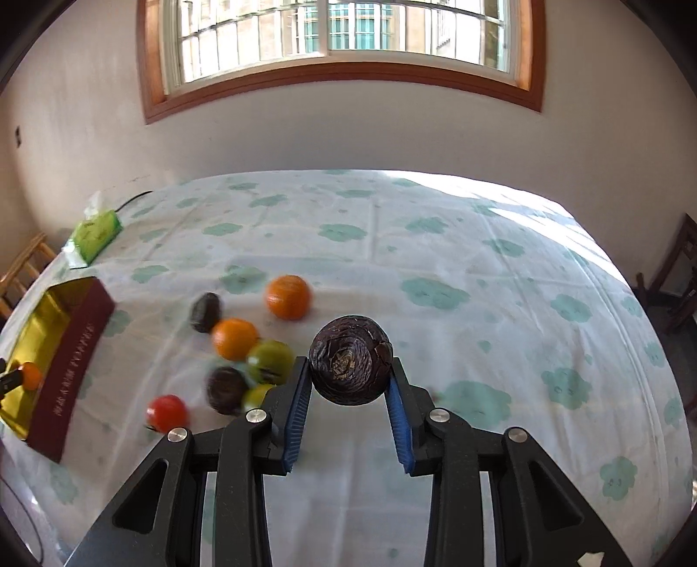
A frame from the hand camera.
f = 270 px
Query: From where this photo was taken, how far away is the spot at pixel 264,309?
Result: It's about 251 mm away.
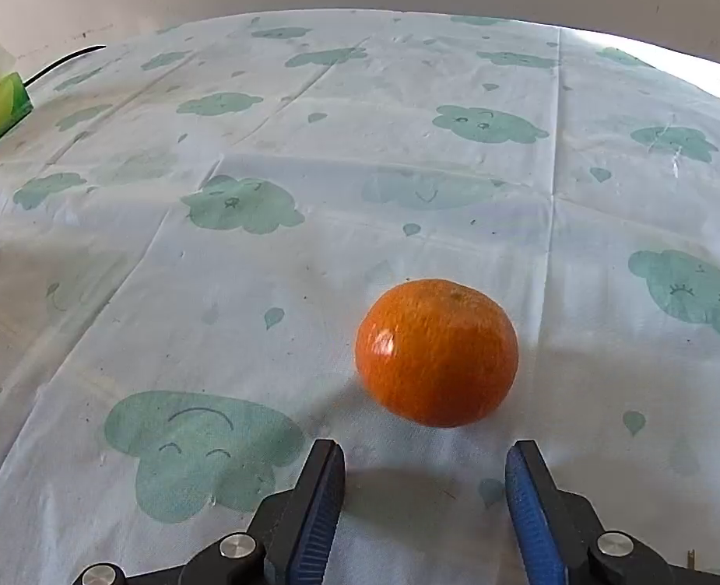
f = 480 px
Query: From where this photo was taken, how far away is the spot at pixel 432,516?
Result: It's about 110 mm away.
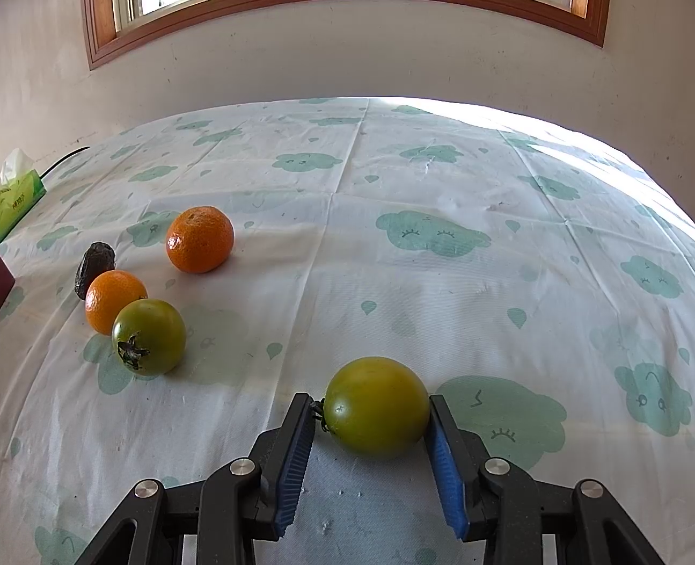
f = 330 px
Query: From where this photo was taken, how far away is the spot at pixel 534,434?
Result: It's about 107 mm away.
